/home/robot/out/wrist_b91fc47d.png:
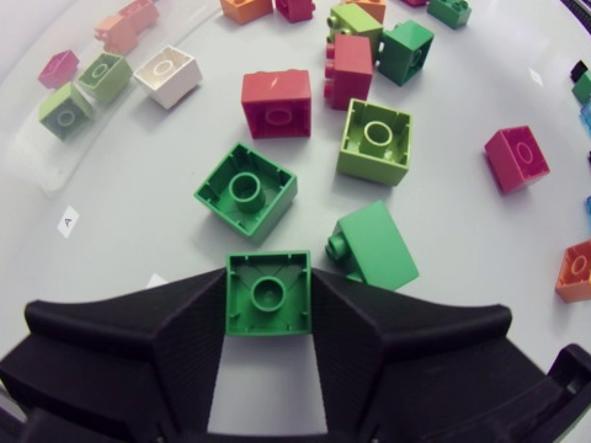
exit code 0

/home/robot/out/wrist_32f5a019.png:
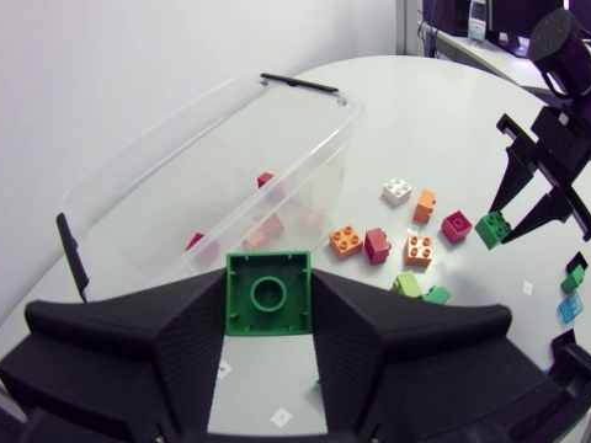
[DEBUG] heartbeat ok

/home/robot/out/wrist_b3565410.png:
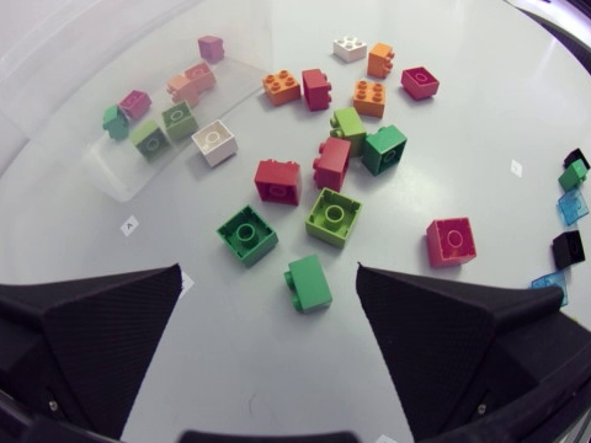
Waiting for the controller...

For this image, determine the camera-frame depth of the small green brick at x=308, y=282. 168 mm
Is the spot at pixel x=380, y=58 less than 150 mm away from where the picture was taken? No
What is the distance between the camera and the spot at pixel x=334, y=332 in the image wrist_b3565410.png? 183 mm
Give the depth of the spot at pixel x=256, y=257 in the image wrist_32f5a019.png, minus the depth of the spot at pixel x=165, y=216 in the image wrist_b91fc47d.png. -30 mm
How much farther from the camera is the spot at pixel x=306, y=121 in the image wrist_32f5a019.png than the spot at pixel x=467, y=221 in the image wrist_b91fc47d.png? 173 mm
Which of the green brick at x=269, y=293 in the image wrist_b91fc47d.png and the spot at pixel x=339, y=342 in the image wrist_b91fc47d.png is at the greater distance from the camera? The green brick at x=269, y=293 in the image wrist_b91fc47d.png
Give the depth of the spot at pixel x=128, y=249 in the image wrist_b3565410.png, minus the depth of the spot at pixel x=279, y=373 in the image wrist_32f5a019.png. -44 mm
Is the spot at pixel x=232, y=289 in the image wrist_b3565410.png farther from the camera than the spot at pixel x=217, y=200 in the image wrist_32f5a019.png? No
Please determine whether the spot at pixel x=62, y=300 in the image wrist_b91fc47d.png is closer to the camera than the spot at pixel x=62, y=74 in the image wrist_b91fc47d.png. No
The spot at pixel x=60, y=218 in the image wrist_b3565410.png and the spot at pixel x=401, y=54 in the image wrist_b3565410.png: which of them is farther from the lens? The spot at pixel x=401, y=54 in the image wrist_b3565410.png
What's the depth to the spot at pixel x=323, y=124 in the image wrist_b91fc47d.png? 145 mm
